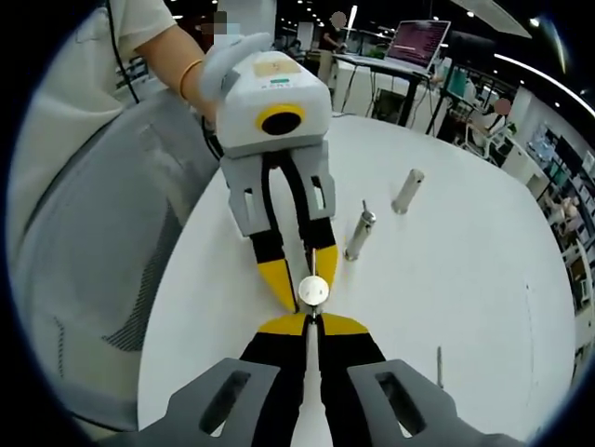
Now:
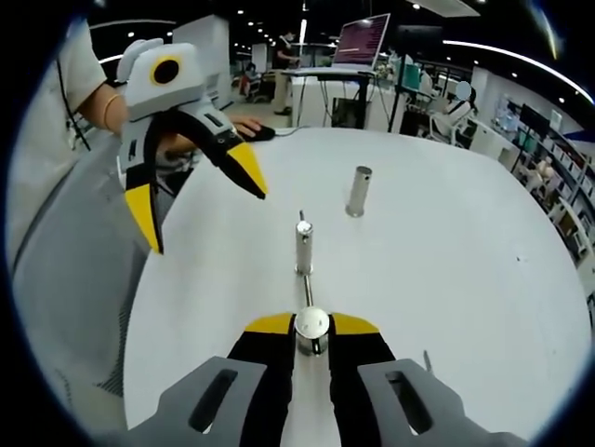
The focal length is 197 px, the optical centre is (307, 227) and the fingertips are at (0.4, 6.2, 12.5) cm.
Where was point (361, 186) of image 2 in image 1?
[412, 187]
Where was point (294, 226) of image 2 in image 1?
[358, 213]
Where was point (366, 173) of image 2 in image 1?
[419, 177]
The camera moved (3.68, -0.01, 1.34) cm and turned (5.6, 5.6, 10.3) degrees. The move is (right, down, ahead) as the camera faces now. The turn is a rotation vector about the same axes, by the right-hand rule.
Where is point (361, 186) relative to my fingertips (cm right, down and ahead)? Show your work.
In image 1: (412, 187)
Lens distortion: too large to triangulate
Depth by eye: about 21.9 cm
Right of the camera: about 6.2 cm
Down from the camera: about -4.7 cm
From the fingertips = (right, down, depth) - fingertips = (6.2, -4.7, 21.9) - (0.4, 6.2, 12.5) = (5.8, -10.9, 9.4) cm
If I closed now, would that point be between the fingertips? no
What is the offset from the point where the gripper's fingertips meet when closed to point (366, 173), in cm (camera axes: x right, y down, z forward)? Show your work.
In image 1: (419, 177)
Lens distortion: too large to triangulate
Depth by eye: about 20.8 cm
Right of the camera: about 6.6 cm
Down from the camera: about -6.0 cm
From the fingertips = (right, down, depth) - fingertips = (6.6, -6.0, 20.8) - (0.4, 6.2, 12.5) = (6.2, -12.2, 8.3) cm
If I closed now, would that point be between the fingertips? no
